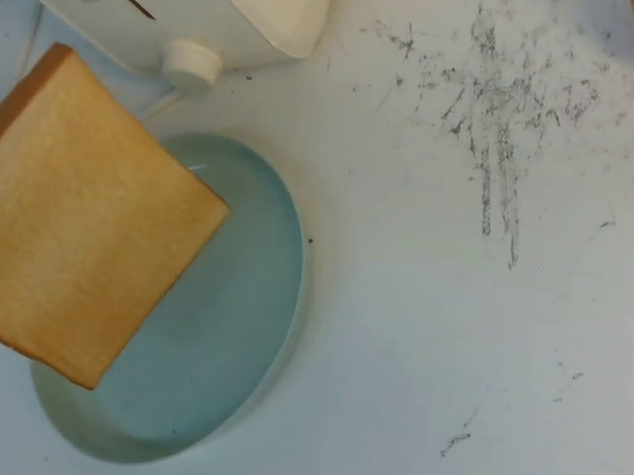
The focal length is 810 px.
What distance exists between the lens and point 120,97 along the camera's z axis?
0.563m

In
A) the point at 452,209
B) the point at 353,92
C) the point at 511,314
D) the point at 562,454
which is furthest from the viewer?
the point at 353,92

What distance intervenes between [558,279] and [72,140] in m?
0.222

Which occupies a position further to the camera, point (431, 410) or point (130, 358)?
point (130, 358)

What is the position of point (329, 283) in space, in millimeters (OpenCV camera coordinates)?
(7, 24, 422)

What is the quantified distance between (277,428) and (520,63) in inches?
8.73

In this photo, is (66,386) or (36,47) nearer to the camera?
(66,386)

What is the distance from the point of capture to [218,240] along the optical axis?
0.469 meters

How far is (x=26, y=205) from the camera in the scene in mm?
365

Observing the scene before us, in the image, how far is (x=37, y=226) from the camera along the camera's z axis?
0.372 meters

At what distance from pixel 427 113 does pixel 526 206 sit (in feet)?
0.269

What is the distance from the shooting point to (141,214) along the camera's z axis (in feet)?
1.340

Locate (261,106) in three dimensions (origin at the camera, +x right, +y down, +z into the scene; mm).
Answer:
(-32, -77, 491)

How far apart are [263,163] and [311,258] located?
6.2cm

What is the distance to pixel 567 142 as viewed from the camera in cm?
37.6

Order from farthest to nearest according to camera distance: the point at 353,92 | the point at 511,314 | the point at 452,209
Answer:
the point at 353,92 → the point at 452,209 → the point at 511,314

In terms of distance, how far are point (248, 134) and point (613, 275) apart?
23.7 centimetres

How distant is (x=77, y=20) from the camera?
18.09 inches

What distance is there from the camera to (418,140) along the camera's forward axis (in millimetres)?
423

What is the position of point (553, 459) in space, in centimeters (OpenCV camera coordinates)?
(10.0, 9.4, 32.9)

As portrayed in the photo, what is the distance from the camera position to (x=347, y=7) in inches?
18.94

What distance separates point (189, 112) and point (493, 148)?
210mm
